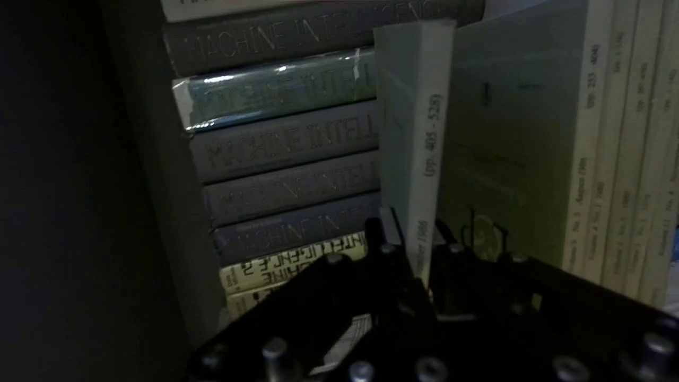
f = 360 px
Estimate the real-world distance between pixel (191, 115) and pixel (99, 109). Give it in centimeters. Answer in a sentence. The distance separating pixel (191, 115) and pixel (99, 109) is roughly 14.8 centimeters.
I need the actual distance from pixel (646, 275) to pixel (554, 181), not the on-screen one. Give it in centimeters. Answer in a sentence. The Euclidean distance from pixel (646, 275) to pixel (554, 181) measures 7.0 centimeters.
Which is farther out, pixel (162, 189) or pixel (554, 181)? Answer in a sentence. Of the two, pixel (162, 189) and pixel (554, 181), the farther is pixel (162, 189).
